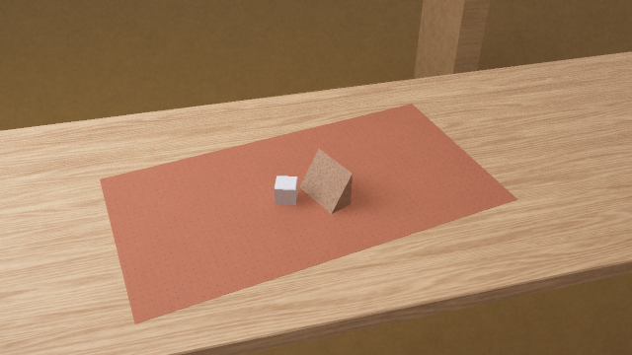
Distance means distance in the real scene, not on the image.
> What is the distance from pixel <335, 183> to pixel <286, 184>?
0.072 meters
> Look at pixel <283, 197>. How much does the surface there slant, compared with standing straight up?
0°
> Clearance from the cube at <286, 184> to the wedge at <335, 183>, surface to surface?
0.009 meters
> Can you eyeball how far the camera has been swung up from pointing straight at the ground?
52°
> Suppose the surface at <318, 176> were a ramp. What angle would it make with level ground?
57°
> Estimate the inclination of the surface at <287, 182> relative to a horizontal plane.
0°
